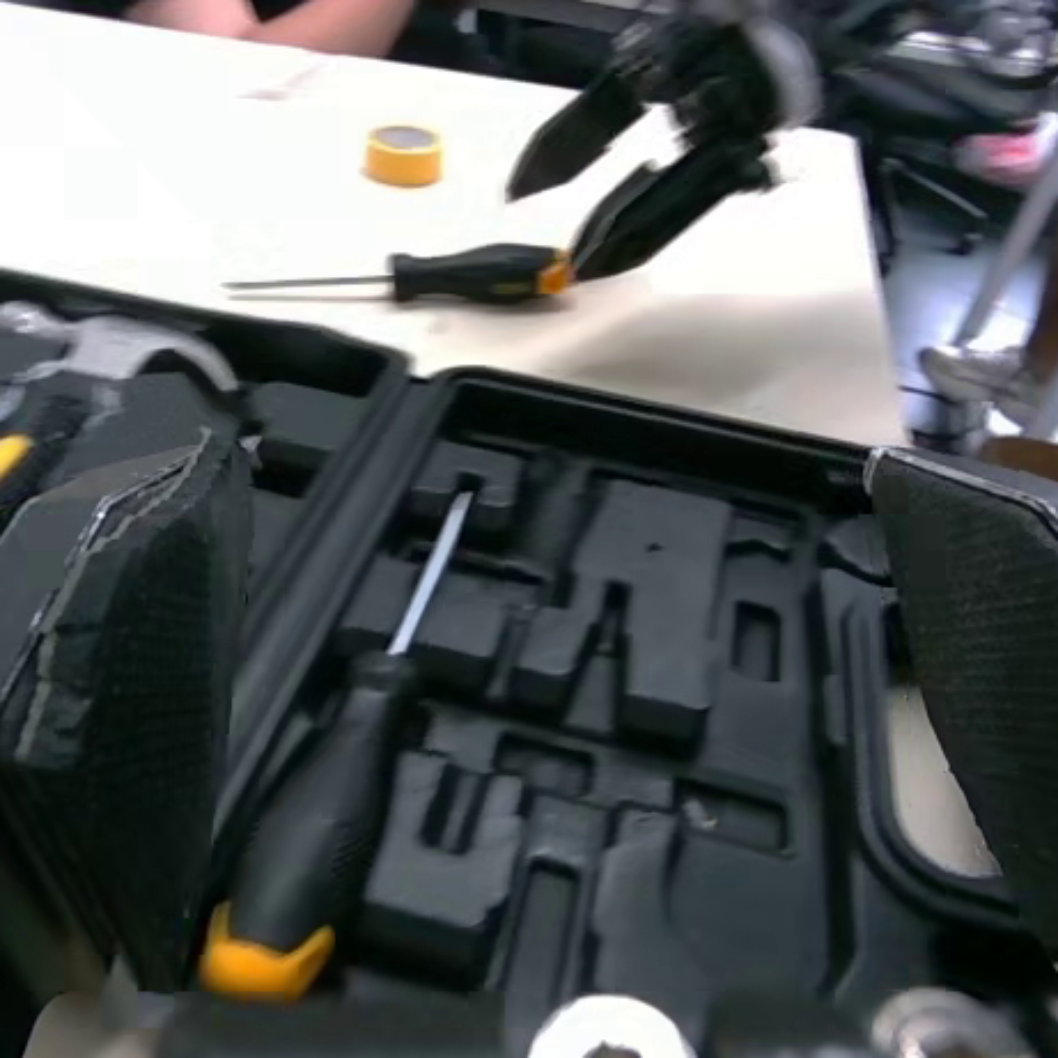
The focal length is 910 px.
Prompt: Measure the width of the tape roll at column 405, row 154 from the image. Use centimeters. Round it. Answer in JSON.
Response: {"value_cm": 4}

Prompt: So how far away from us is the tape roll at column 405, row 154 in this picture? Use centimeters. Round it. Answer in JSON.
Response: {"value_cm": 51}

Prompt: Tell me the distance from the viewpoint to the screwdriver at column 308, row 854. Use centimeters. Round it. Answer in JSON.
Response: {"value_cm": 18}

